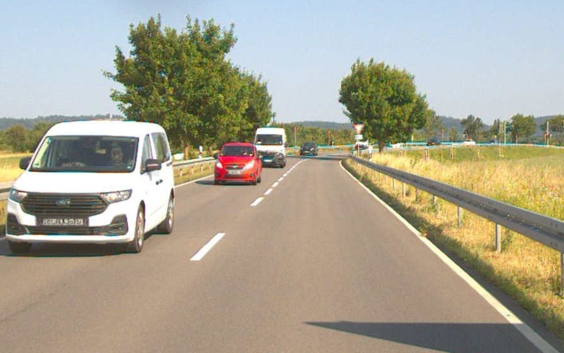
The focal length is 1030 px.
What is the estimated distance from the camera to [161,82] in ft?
224

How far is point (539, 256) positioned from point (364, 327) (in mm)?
6258

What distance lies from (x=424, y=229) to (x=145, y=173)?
5188 millimetres

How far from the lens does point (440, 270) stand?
41.4 ft

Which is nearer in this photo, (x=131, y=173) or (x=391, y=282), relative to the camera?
(x=391, y=282)

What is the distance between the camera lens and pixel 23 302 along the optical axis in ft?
32.9

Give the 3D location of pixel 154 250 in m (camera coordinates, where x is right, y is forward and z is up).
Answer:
(-1.82, 14.86, -1.00)

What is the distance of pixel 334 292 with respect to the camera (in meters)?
10.8

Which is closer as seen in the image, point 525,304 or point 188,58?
point 525,304

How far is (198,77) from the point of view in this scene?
221ft

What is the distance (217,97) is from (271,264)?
55.8m

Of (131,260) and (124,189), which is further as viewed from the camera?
(124,189)

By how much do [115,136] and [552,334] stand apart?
9545 millimetres

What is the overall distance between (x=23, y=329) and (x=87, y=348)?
40.6 inches

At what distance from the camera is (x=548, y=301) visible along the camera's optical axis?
9.86 m

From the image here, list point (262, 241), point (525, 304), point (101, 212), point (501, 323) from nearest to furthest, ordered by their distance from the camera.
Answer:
point (501, 323), point (525, 304), point (101, 212), point (262, 241)

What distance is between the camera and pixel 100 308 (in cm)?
973

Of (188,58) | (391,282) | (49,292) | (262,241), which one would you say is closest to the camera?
(49,292)

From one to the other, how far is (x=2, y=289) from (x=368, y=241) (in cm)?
696

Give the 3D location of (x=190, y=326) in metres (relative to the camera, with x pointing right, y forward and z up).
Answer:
(-0.77, 8.72, -1.20)

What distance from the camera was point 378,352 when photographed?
25.1 feet

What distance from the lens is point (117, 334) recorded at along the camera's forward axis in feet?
27.7

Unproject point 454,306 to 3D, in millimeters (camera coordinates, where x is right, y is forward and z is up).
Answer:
(1670, 9878, -1193)
